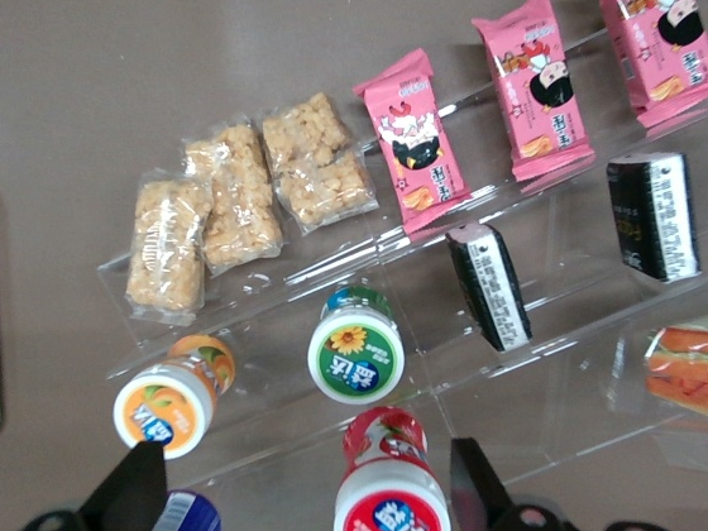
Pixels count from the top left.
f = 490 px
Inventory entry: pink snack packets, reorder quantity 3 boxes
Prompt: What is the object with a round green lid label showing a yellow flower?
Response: It is a small plastic bottle with a white-rimmed lid.

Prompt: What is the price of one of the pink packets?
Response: Can't tell from the photo.

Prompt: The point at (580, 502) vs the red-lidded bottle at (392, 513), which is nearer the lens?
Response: The red-lidded bottle at (392, 513).

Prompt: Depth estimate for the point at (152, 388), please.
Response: Roughly 10.9 inches.

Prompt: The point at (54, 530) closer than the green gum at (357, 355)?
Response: Yes.

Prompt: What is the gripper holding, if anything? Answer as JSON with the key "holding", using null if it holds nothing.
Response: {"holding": null}

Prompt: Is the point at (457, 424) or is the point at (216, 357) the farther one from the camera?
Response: The point at (457, 424).

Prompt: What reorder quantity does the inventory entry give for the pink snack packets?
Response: 3 boxes

